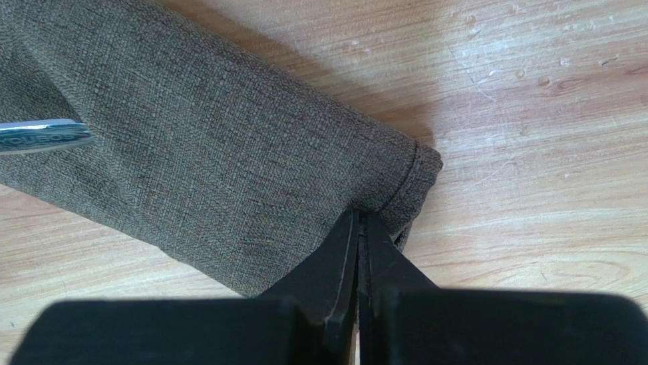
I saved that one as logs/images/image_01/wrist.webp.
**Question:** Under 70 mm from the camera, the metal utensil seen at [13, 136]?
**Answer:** nope

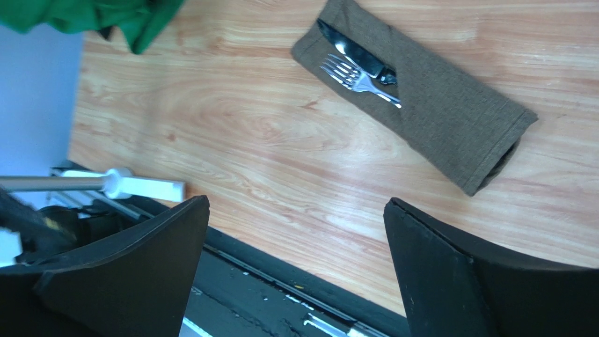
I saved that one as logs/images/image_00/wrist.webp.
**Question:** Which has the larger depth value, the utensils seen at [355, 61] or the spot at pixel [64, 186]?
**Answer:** spot at pixel [64, 186]

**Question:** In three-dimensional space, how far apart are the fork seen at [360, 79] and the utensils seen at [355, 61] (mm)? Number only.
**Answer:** 21

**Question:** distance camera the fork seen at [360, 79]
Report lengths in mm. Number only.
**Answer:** 331

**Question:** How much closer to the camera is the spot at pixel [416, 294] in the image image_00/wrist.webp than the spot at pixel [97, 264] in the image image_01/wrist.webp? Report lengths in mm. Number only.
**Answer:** 94

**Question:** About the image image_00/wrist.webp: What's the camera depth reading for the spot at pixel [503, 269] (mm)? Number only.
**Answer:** 62

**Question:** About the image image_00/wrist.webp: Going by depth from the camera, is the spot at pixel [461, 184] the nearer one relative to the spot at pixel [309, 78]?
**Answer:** yep

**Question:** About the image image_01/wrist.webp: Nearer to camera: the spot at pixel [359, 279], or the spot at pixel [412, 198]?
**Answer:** spot at pixel [359, 279]

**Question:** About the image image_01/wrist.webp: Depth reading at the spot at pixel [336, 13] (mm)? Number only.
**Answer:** 138

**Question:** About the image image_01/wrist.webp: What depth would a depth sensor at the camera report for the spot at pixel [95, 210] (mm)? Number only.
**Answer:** 169

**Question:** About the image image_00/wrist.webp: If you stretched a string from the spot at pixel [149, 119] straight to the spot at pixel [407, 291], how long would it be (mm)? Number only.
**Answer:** 537

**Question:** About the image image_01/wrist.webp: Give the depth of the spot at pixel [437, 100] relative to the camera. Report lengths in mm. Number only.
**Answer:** 144

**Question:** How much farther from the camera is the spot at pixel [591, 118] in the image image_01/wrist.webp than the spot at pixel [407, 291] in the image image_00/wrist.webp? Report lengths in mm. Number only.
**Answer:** 21

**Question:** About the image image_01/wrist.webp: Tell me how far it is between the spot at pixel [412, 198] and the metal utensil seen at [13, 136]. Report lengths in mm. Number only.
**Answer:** 131

